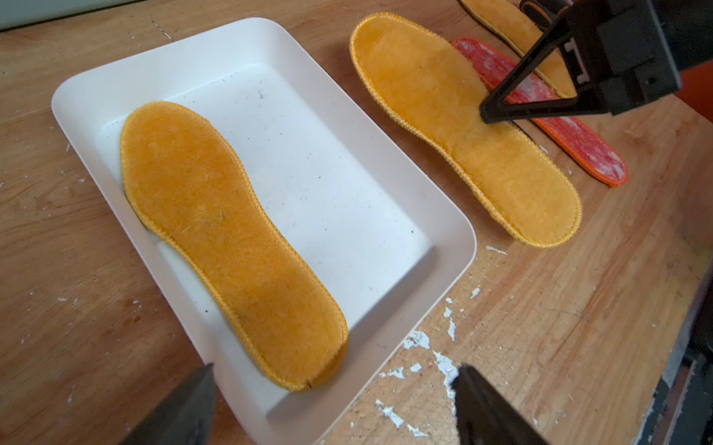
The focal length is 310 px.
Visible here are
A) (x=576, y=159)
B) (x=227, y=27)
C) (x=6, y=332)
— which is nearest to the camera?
(x=6, y=332)

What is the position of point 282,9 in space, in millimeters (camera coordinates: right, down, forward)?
(-85, -229, 337)

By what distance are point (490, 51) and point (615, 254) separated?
0.830 feet

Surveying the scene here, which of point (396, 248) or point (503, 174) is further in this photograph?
point (503, 174)

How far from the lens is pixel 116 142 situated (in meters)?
0.225

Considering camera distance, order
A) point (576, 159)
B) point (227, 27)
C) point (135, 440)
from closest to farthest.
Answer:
point (135, 440)
point (227, 27)
point (576, 159)

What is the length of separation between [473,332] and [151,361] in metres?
0.219

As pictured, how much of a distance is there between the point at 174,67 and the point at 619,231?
1.444 feet

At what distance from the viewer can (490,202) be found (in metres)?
0.266

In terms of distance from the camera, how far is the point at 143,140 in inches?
8.73

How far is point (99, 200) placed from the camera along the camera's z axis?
0.205 meters

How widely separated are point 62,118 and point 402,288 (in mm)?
259

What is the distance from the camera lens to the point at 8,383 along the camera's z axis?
15.6cm

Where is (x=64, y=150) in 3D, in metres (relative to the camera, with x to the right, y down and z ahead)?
(-0.220, -0.051, 0.212)

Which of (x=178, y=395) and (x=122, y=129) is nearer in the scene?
(x=178, y=395)

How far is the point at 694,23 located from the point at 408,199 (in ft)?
0.586

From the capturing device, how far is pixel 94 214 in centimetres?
20.1

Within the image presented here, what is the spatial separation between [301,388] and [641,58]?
262 mm

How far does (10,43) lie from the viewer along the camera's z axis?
0.229m

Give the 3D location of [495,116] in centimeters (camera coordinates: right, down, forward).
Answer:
(11.1, -8.2, 25.9)

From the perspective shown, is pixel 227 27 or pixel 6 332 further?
pixel 227 27

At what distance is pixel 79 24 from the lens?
0.255 metres

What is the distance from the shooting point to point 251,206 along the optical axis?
0.223m
